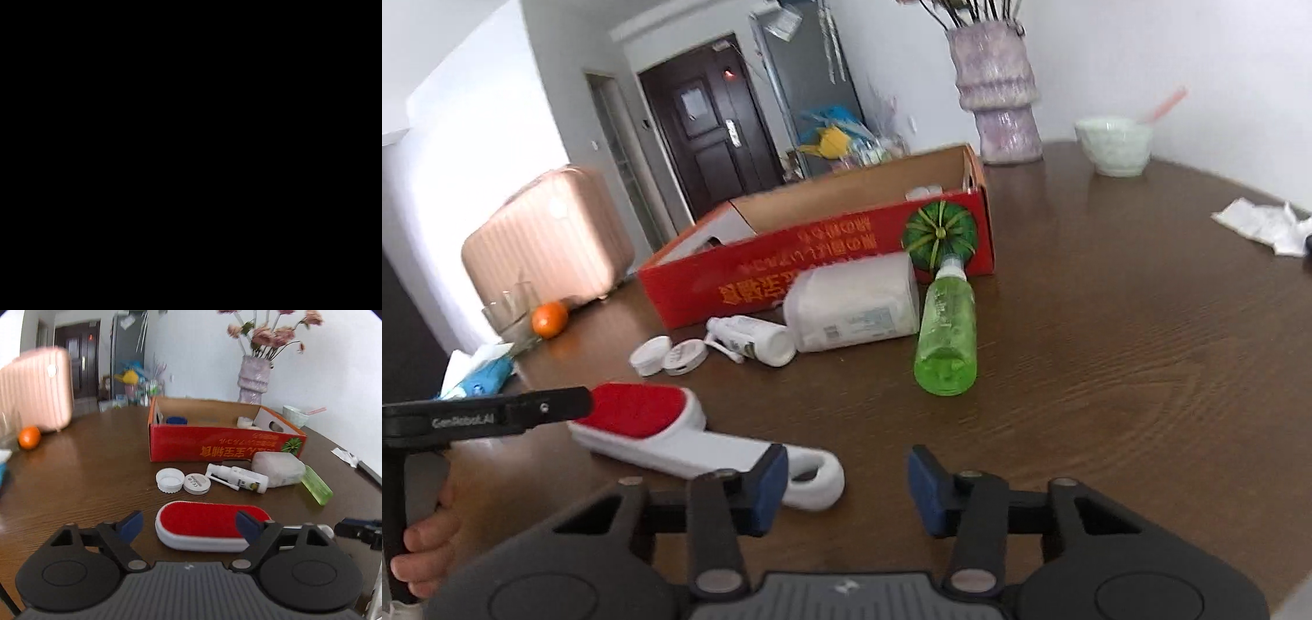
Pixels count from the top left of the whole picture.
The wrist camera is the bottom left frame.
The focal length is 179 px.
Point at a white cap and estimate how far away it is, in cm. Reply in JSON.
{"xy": [170, 480], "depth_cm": 25.2}
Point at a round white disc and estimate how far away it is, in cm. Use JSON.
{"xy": [197, 483], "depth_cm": 26.0}
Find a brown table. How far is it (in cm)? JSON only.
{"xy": [84, 477], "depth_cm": 25.9}
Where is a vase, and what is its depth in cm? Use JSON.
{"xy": [254, 379], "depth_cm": 62.7}
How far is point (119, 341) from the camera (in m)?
2.186
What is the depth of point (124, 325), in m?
2.036
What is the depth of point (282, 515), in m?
0.231
